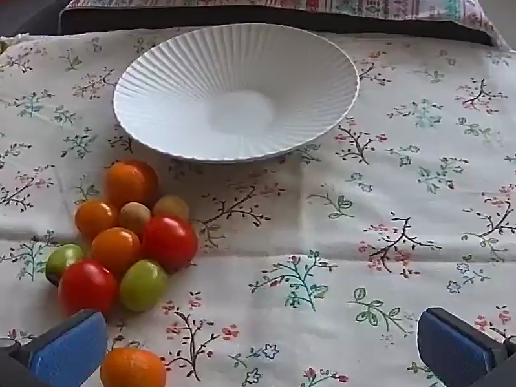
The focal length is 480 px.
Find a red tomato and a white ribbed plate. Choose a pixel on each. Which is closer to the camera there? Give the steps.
Red tomato: at (170, 241), depth ≈ 31.3 cm
White ribbed plate: at (231, 92), depth ≈ 45.4 cm
Compare the depths: 31.3 < 45.4
Closer to the camera: red tomato
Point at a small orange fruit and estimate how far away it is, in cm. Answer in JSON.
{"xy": [130, 372], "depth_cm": 24.5}
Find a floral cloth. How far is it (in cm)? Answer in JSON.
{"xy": [511, 191], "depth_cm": 35.3}
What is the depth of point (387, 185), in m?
0.37
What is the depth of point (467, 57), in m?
0.48
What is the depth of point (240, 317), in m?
0.30
